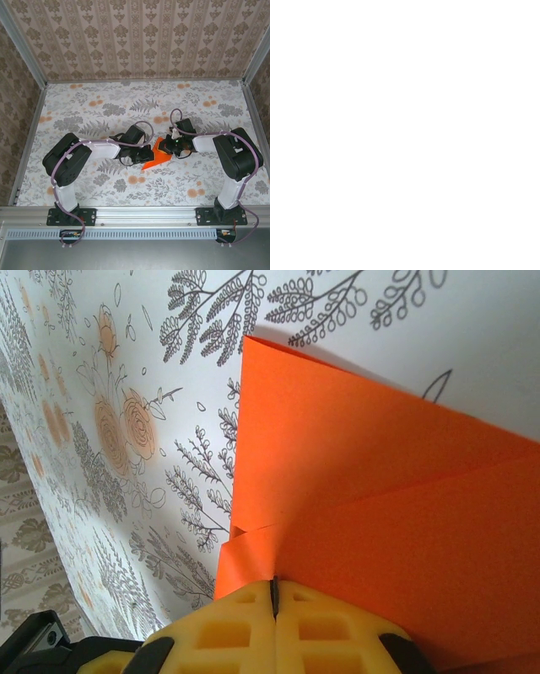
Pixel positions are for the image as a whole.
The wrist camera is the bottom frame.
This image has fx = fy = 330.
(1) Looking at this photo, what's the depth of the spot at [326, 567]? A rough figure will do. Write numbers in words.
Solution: eight centimetres
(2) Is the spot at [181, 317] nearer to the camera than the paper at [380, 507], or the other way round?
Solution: the paper at [380, 507]
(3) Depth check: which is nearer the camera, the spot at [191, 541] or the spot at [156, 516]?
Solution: the spot at [191, 541]
